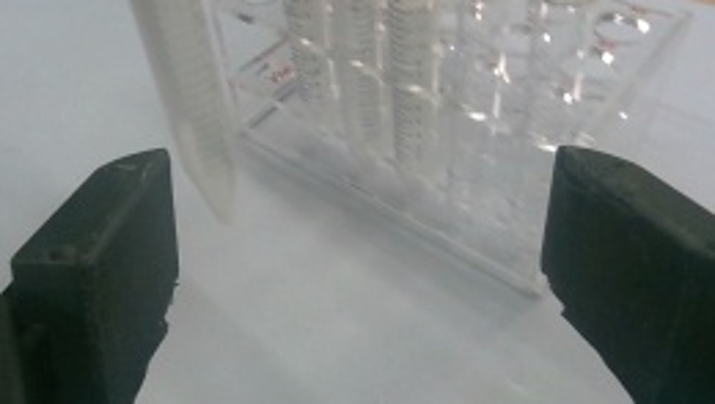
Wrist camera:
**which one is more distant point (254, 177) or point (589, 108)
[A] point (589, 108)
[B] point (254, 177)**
B

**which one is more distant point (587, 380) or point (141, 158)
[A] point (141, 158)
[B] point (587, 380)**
B

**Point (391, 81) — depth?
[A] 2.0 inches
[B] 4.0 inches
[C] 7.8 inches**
C

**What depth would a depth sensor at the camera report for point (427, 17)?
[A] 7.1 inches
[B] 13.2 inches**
A

